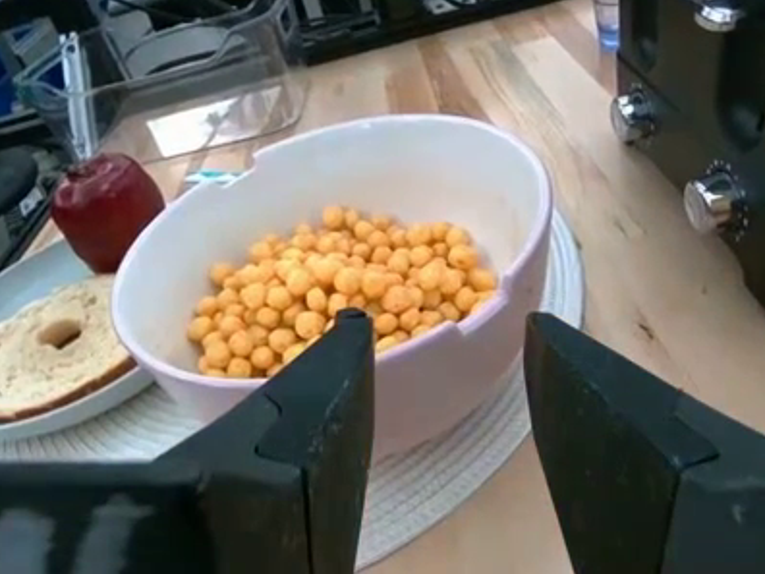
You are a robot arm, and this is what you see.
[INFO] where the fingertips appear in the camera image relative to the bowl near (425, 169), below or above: below
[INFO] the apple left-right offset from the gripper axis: 18.4 cm left
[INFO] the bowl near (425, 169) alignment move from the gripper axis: 0.8 cm right, then 2.6 cm down
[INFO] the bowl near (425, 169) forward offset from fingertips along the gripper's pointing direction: 21.5 cm
